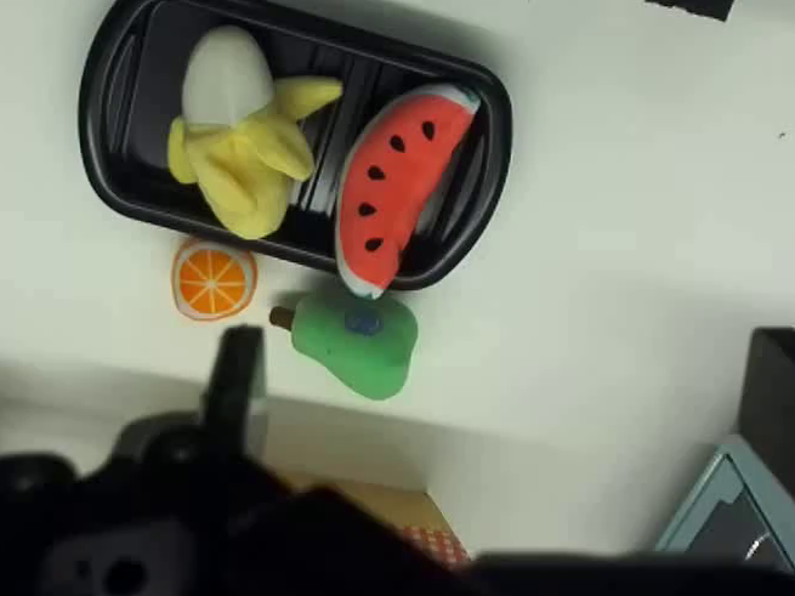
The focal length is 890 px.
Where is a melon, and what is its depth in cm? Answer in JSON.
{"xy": [399, 181], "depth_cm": 52.1}
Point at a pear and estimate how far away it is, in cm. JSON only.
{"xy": [368, 356], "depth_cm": 55.8}
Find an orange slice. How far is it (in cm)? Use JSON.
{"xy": [213, 279], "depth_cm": 56.0}
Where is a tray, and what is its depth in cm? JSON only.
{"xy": [327, 37], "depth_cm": 51.0}
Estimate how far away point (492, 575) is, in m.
0.095
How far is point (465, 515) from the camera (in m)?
0.681
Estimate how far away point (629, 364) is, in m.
0.620
